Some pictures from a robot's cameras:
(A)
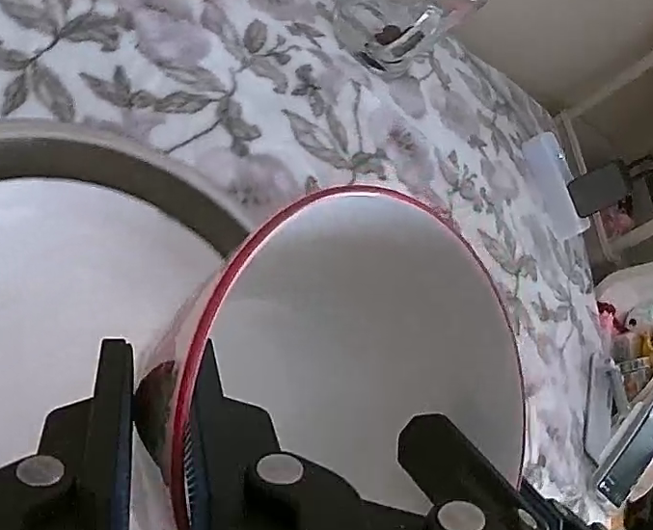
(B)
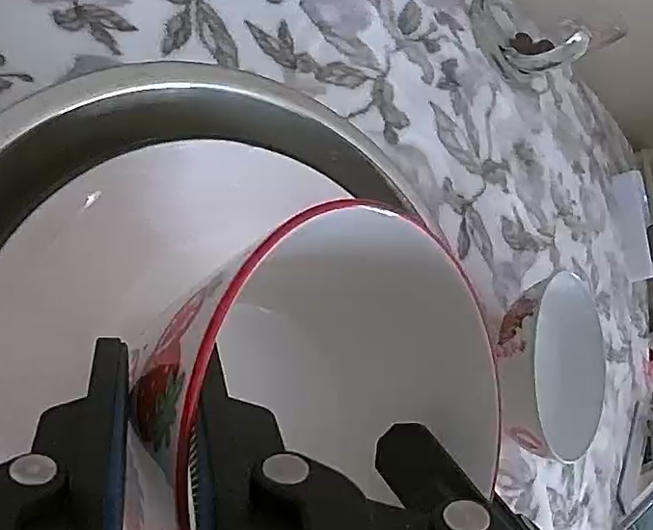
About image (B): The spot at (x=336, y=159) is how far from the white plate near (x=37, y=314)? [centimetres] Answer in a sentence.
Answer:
It's about 11.9cm.
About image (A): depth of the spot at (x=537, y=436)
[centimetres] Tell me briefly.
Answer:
47.7cm or so.
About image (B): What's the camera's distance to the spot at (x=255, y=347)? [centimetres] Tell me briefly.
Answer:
About 16.7cm from the camera.
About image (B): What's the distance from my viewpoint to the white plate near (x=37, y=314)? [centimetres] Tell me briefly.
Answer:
About 13.2cm from the camera.
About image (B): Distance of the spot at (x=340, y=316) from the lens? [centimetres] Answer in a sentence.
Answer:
The camera is 17.6cm from the spot at (x=340, y=316).
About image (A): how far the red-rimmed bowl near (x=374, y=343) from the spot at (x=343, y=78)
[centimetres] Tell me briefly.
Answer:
~29.9cm
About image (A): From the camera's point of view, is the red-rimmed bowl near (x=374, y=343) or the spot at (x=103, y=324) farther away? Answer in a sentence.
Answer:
The spot at (x=103, y=324) lies farther out.
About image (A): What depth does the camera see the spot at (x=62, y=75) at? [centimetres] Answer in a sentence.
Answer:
It's about 28.5cm away.
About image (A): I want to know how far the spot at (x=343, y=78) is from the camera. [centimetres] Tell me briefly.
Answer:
42.9cm or so.
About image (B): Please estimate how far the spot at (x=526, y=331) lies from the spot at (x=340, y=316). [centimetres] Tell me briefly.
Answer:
Roughly 17.4cm in a straight line.
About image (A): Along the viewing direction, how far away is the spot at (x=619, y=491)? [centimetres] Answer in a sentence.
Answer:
I'd say 52.4cm.
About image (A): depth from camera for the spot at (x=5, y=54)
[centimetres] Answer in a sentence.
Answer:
Its depth is about 26.5cm.
